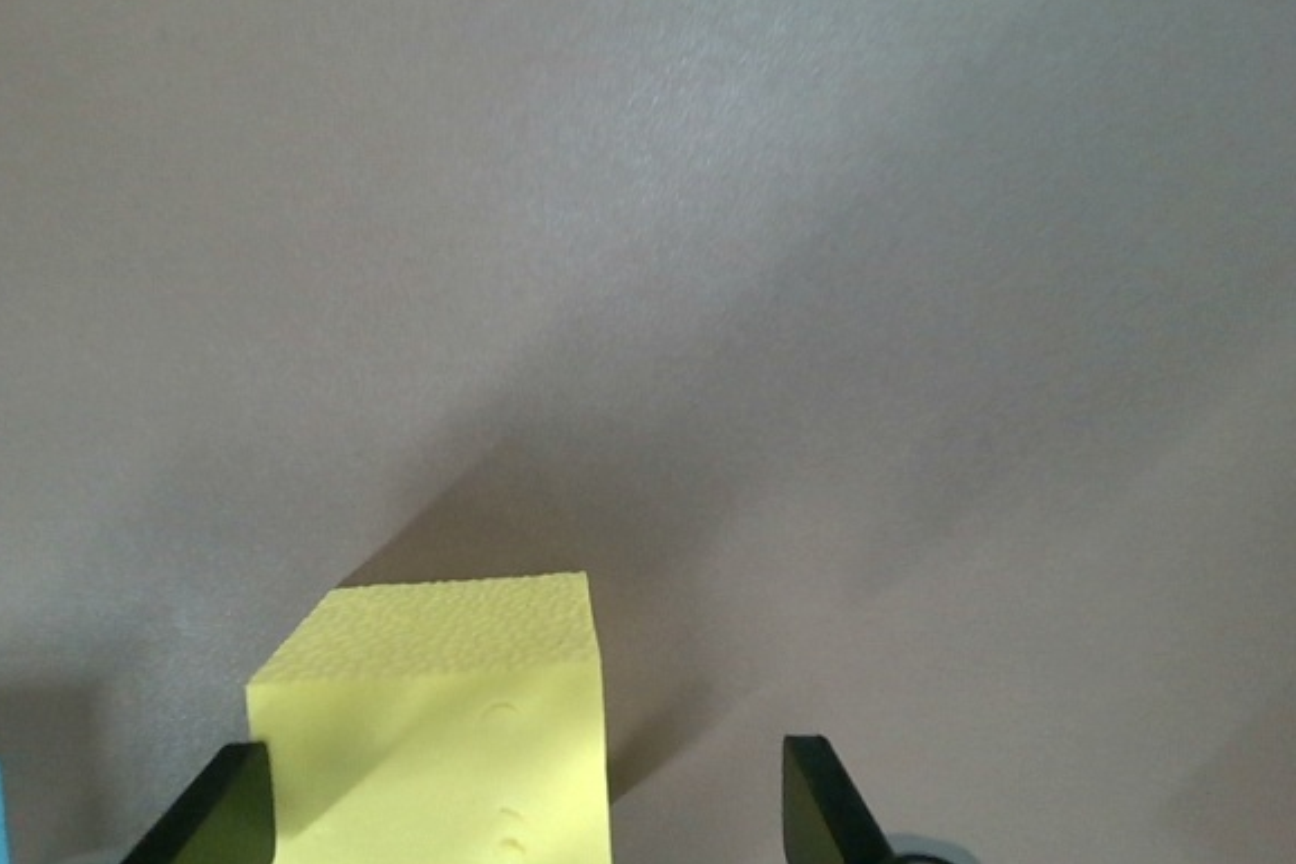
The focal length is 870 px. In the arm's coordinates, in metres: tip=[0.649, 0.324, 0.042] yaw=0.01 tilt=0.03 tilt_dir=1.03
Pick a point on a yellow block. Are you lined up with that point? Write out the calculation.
Yellow block: pixel (442, 786)
Going straight down, the gripper lands at: (527, 755)
Gap right in the picture ≈ -0.014 m
Gap up in the picture ≈ 0.002 m
Picture right, in the arm's axes = (cos(yaw), sin(yaw)) = (cos(0.01), sin(0.01)) = (1.000, 0.010)
Picture up, in the arm's axes = (-sin(yaw), cos(yaw)) = (-0.010, 1.000)
Move = gap right × picture right + gap up × picture up = -0.014 × (1.000, 0.010) + 0.002 × (-0.010, 1.000) = (-0.014, 0.002) m
Goal = tip + move = (0.649, 0.324) + (-0.014, 0.002) = (0.635, 0.326) m
Distance to move = √((-0.014)² + 0.002²) = 0.014 m
Lined up (within 0.02 m)? 0.014 < 0.02, so yes
